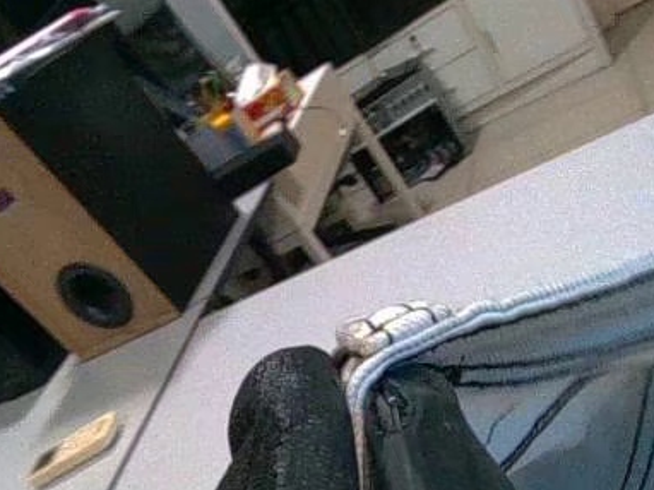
The speaker @ [72, 191] has a width of 0.326 metres.
